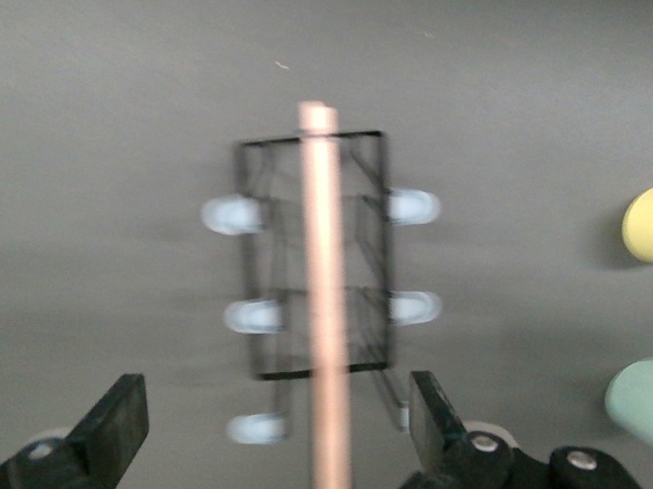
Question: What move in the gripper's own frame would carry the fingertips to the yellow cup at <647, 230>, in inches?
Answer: right by 12.4 inches, up by 1.7 inches, forward by 9.4 inches

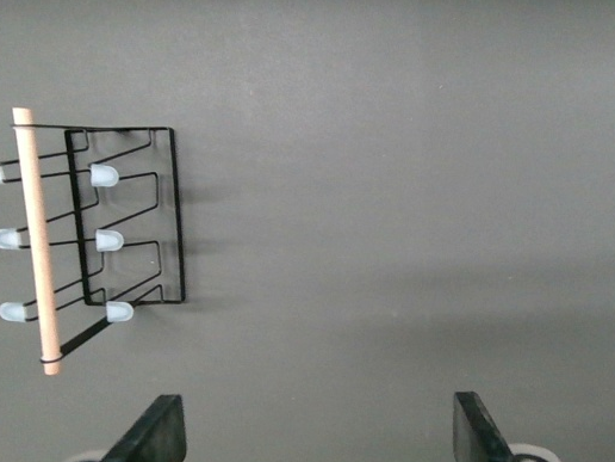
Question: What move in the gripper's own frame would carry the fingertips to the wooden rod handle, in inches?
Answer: left by 10.9 inches, up by 6.1 inches, forward by 9.9 inches

